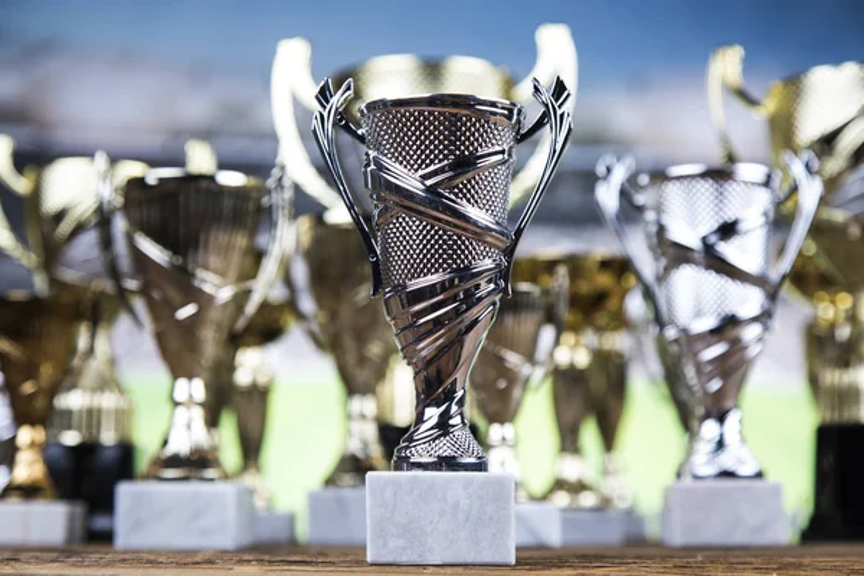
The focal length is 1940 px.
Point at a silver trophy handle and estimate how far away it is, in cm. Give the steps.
Location: (333, 164)
Edge pixels: (324, 81), (376, 294)
Size in the image = √((376 − 324)² + (294 − 81)²) = 219 px
Real size ≈ 12.0 cm
Distance from the camera = focal length × real size / size in the image = 1940 × 12.0 / 219 = 106.3 cm
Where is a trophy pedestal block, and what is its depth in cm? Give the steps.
Location: (439, 519)
Edge pixels: (366, 517), (513, 520)
Size in the image = √((513 − 366)² + (520 − 517)²) = 147 px
Real size ≈ 7.8 cm
Distance from the camera = focal length × real size / size in the image = 1940 × 7.8 / 147 = 102.9 cm
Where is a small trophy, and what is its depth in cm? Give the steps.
Location: (438, 295)
Edge pixels: (438, 559), (442, 97)
Size in the image = √((442 − 438)² + (559 − 97)²) = 462 px
Real size ≈ 25.2 cm
Distance from the camera = focal length × real size / size in the image = 1940 × 25.2 / 462 = 105.8 cm
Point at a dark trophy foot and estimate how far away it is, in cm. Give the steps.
Location: (441, 454)
Edge pixels: (393, 457), (483, 452)
Size in the image = √((483 − 393)² + (457 − 452)²) = 90 px
Real size ≈ 4.9 cm
Distance from the camera = focal length × real size / size in the image = 1940 × 4.9 / 90 = 105.6 cm
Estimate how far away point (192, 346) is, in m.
1.29
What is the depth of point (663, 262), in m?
1.32
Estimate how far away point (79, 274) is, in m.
1.57
